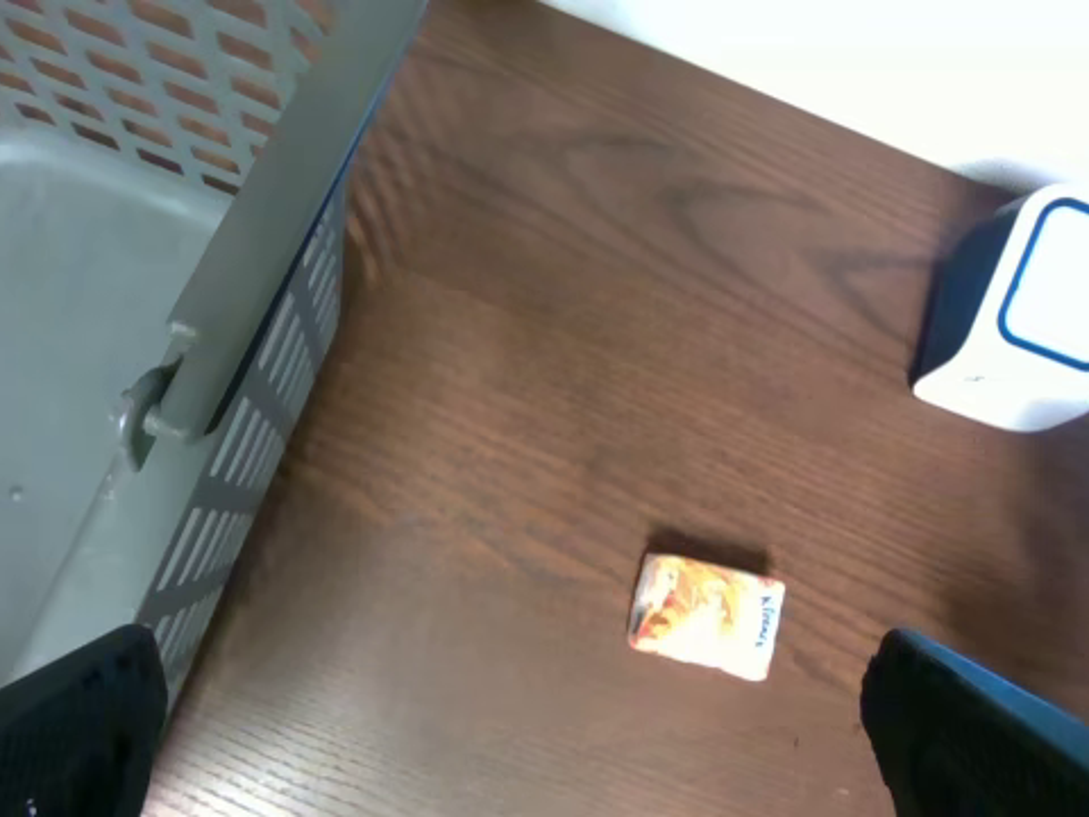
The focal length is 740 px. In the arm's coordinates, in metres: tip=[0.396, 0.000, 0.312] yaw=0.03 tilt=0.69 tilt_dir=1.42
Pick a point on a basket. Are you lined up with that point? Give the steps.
Basket: at (62, 159)
Spot straight below the gripper: (422, 599)
Gap right in the image: about -0.209 m
Gap up in the image: about 0.236 m
Image right, in the arm's axes = (cos(yaw), sin(yaw)) = (cos(0.03), sin(0.03)) = (1.000, 0.030)
Image up, in the arm's axes = (-sin(yaw), cos(yaw)) = (-0.030, 1.000)
Move = gap right * image right + gap up * image up = -0.209 * (1.000, 0.030) + 0.236 * (-0.030, 1.000) = (-0.216, 0.230) m
Goal = tip + move = (0.396, 0.000) + (-0.216, 0.230) = (0.180, 0.230) m
Distance to move = sqrt((-0.216)^2 + 0.230^2) = 0.316 m
Lined up (within 0.02 m)? 0.316 >= 0.02, so no
